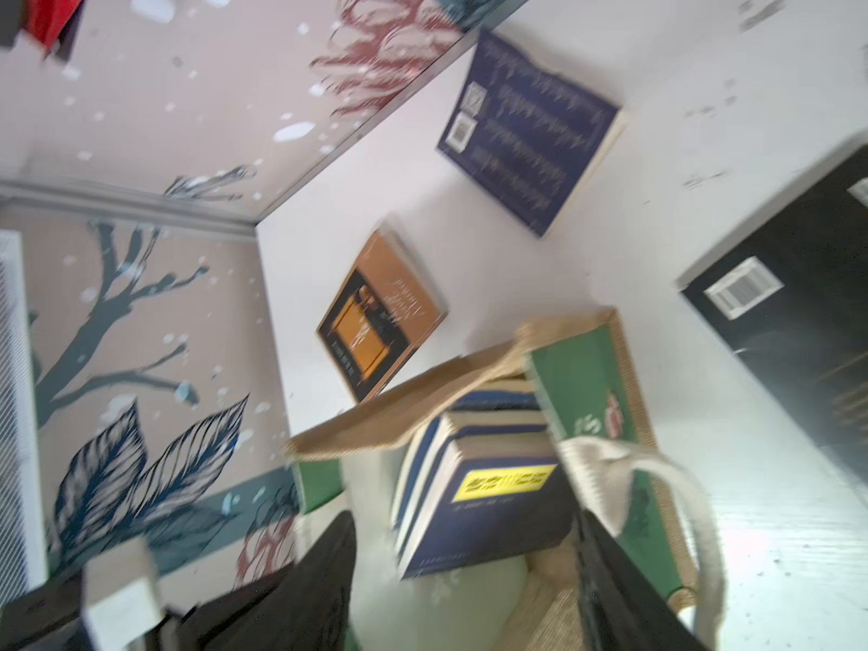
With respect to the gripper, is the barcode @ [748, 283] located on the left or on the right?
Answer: Right.
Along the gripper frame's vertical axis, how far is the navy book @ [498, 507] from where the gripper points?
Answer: Down by 17 centimetres.
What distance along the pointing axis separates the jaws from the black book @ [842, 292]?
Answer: 18 centimetres.
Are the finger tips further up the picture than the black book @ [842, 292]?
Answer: No.
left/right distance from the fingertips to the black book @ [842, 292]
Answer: Right by 26 centimetres.
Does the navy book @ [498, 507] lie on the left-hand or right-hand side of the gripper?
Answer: Right.
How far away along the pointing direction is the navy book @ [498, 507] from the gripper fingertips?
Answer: 14 centimetres.
